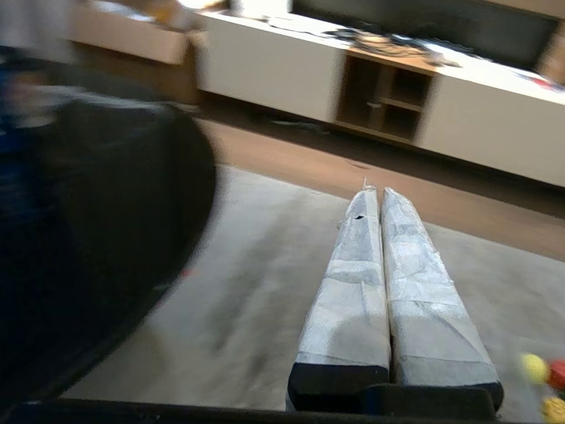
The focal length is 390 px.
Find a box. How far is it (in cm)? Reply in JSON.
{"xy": [135, 49], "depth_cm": 164.9}
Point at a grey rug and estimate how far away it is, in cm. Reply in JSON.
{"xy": [206, 356], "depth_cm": 81.3}
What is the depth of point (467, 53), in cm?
168.1
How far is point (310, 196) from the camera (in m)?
1.356
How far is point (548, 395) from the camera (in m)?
0.870
